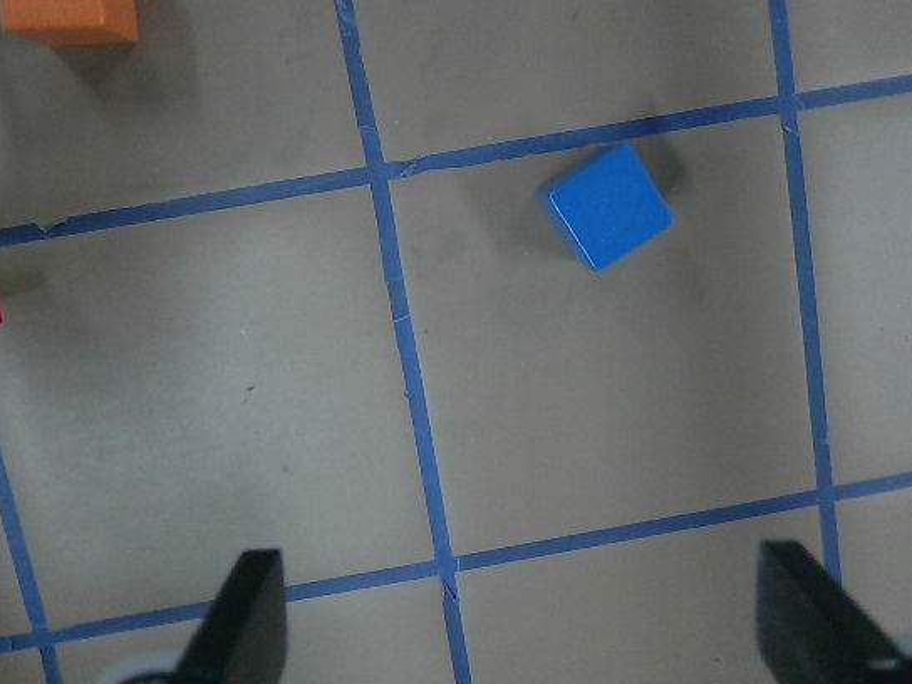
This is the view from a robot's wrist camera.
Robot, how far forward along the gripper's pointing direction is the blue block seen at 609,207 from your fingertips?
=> 24.7 centimetres.
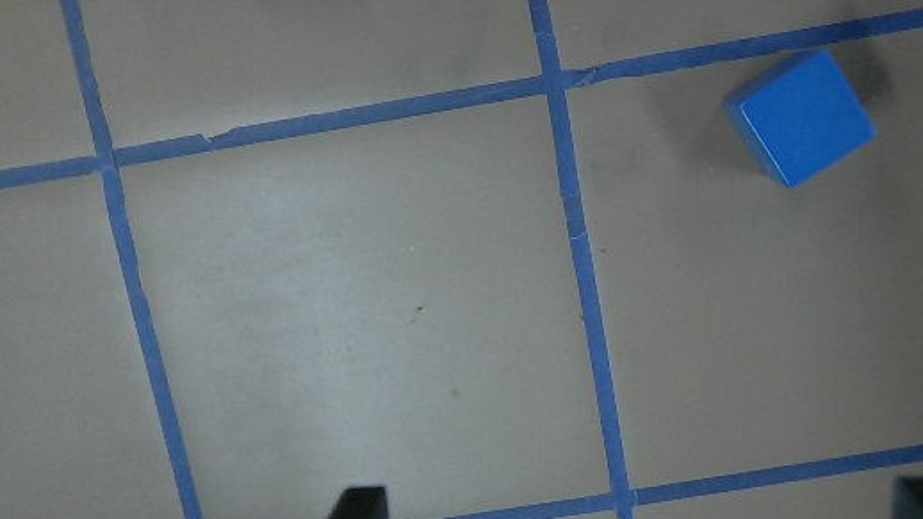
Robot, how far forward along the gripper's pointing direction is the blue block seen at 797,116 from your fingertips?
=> 24.1 centimetres.
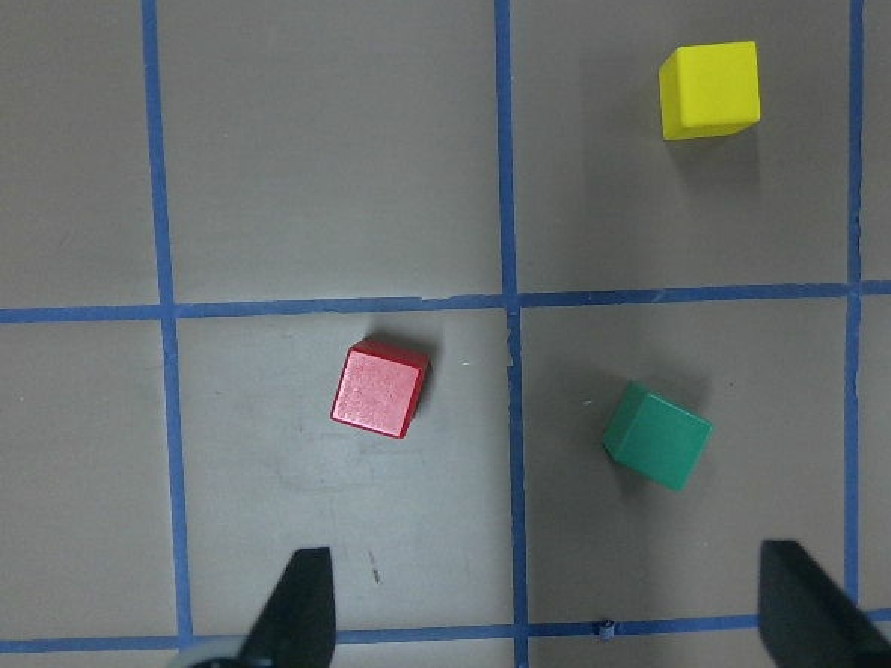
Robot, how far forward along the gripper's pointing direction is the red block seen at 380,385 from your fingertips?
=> 27.8 centimetres.
